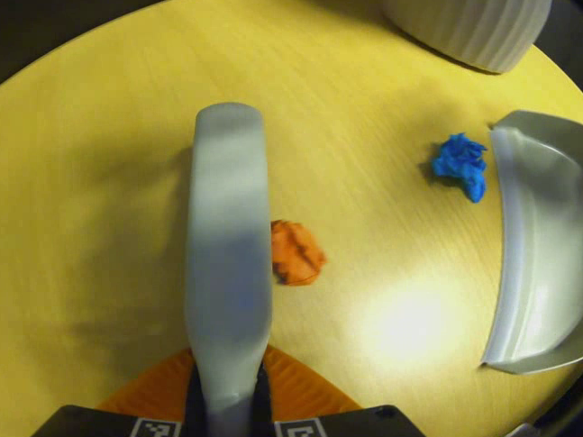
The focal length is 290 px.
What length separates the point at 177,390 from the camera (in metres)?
0.08

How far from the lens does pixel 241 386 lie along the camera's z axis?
3.41 inches

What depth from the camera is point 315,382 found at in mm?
95

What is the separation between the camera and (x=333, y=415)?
0.233ft

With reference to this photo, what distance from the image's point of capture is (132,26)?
0.690 feet

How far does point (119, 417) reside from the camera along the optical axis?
2.13 inches

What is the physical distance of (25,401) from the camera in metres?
0.11

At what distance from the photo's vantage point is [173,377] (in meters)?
0.09

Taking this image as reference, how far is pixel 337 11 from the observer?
0.774 feet

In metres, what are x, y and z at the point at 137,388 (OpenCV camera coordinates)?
(-0.052, 0.073, 0.078)

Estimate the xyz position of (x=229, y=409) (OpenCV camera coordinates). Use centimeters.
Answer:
(-1.8, 7.9, 8.2)

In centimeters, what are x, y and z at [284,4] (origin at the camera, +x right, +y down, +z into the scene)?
(1.1, -26.2, 23.3)
